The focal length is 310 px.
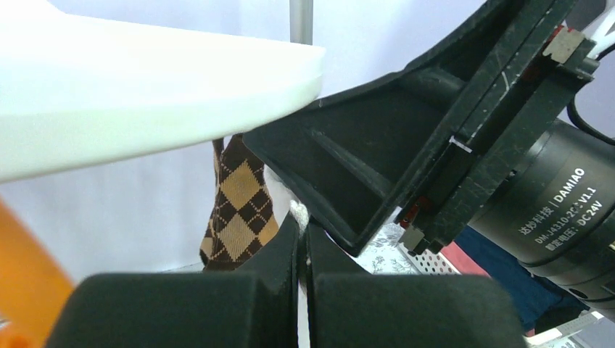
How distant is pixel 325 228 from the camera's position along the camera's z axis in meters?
0.119

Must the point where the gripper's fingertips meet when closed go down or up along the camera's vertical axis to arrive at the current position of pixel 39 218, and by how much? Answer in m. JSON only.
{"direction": "down", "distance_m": 0.040}

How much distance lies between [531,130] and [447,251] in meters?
0.518

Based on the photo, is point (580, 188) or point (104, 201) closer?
point (580, 188)

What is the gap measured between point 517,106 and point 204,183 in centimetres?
48.1

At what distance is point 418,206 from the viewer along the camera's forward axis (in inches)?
5.02

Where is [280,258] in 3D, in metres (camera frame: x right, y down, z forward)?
(-0.008, 0.023, 0.090)

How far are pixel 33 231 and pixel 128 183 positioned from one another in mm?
144

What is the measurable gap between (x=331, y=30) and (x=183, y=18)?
0.214 m

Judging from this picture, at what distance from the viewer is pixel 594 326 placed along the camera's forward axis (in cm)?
52.8

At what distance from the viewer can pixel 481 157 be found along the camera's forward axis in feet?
0.347

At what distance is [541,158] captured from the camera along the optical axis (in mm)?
111

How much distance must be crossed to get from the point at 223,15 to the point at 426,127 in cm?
39.0

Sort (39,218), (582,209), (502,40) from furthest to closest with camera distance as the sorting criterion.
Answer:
(39,218) > (582,209) > (502,40)

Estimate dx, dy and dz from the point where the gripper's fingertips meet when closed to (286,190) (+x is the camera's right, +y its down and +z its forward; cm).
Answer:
(-0.8, -1.3, -1.3)

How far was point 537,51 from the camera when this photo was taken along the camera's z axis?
0.085 m

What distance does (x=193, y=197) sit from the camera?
20.54 inches

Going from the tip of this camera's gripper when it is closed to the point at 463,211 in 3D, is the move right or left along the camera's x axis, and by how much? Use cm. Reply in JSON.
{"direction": "right", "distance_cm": 5.7}

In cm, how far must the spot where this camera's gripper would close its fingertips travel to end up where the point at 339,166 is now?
3.7

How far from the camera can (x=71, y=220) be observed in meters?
0.455

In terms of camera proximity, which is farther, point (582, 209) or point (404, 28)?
point (404, 28)

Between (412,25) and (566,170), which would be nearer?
(566,170)

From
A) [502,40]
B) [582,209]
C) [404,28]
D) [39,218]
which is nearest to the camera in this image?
[502,40]

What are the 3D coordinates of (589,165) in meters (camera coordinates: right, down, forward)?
(0.100, -0.004, 0.110)

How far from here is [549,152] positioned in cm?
11.1

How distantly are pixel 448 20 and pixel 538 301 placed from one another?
1.661 ft

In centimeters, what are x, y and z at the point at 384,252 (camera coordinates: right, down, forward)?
(15.9, 15.9, 65.6)
